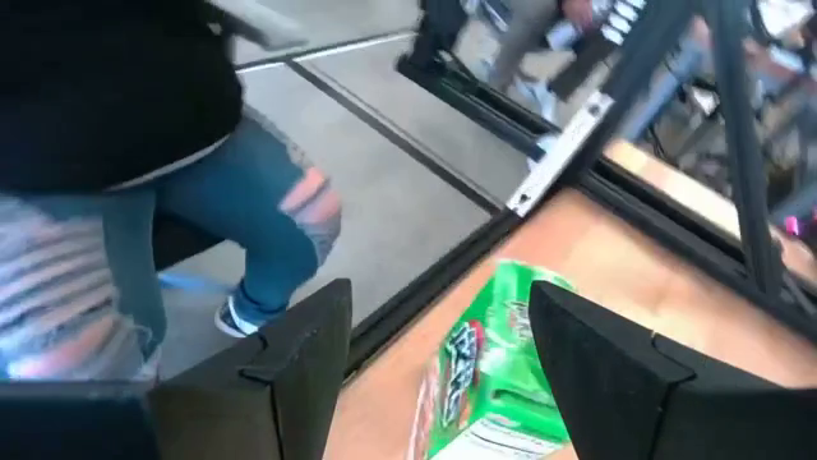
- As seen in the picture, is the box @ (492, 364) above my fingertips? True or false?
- False.
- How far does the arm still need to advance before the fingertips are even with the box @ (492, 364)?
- 3.6cm.
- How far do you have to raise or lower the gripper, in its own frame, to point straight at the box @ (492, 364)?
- Down: 5.0cm.
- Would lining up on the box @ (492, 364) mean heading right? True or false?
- True.
